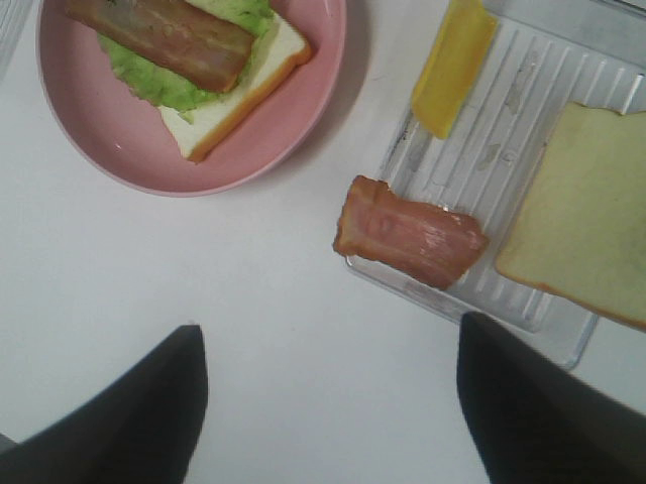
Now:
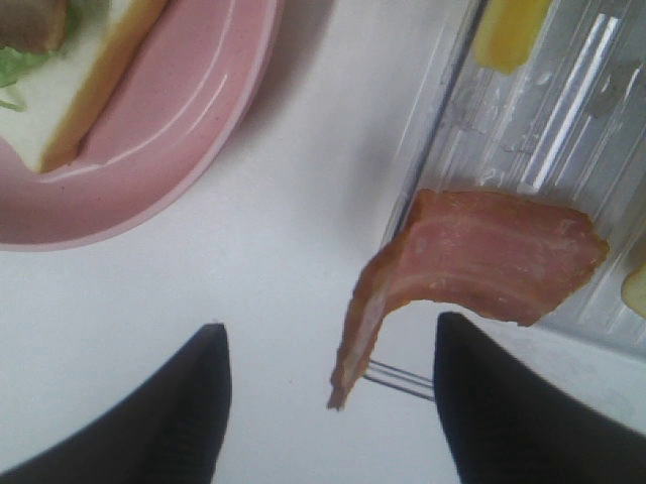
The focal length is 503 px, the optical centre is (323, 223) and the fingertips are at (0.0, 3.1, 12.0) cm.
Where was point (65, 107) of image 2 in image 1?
[213, 125]
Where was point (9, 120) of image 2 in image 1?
[183, 128]
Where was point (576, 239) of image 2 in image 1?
[470, 232]
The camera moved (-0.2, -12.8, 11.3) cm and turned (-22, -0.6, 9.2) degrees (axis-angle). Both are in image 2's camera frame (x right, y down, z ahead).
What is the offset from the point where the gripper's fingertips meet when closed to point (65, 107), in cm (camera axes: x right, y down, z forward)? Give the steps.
Same point in image 1: (213, 125)
Lens distortion: small
Without the rotation = (213, 125) rotated by (22, 0.6, -9.2) degrees = (168, -79)
Disparity in y = -79 - 107 = -186 px
Pixels from centre = -79 - 223 = -302 px
Depth = (focal length · move down - pixels from centre · move ahead) / disparity = (503 · (-12.8) - (-302) · 11.3) / (-186) = (-6438.4 - (-3412.6)) / (-186) = -3025.8 / (-186) = 16.3 cm
Right of the camera ≈ -8.2 cm
Down from the camera ≈ -3.7 cm
From the fingertips = (right, down, depth) - fingertips = (-8.2, -3.7, 16.3) - (0.0, 3.1, 12.0) = (-8.2, -6.8, 4.3) cm
Between the fingers? no
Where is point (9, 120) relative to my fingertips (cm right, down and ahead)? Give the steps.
Same point in image 1: (183, 128)
Lens distortion: small
Without the rotation = (183, 128) rotated by (22, 0.6, -9.2) degrees = (135, -69)
Disparity in y = -69 - 120 = -189 px
Pixels from centre = -69 - 223 = -292 px
Depth = (focal length · move down - pixels from centre · move ahead) / disparity = (503 · (-12.8) - (-292) · 11.3) / (-189) = (-6438.4 - (-3299.6)) / (-189) = -3138.8 / (-189) = 16.6 cm
Right of the camera ≈ -10.2 cm
Down from the camera ≈ -3.4 cm
From the fingertips = (right, down, depth) - fingertips = (-10.2, -3.4, 16.6) - (0.0, 3.1, 12.0) = (-10.2, -6.5, 4.6) cm
Between the fingers? no
